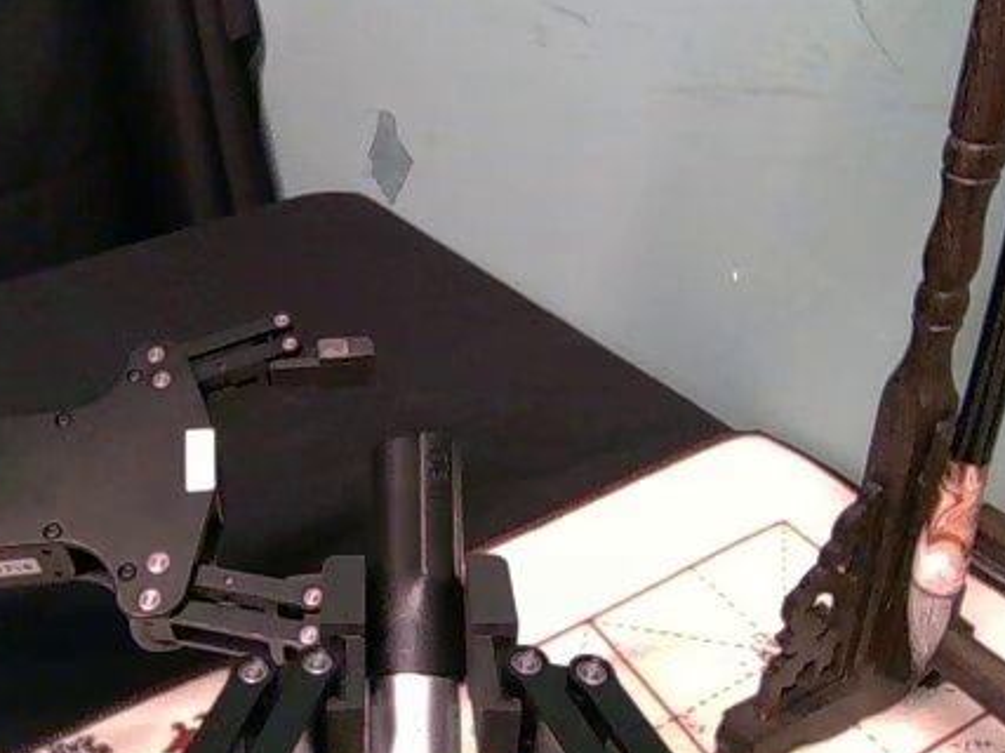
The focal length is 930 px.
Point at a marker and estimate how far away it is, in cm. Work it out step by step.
Pixel: (422, 605)
Edges: (370, 602), (464, 602)
Apparent size = 464 - 370 = 94 px
True size ≈ 1.6 cm
Distance = focal length * true size / apparent size = 930 * 1.6 / 94 = 15.8 cm
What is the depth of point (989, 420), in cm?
21.3
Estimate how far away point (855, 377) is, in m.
0.391
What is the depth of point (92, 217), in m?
0.932
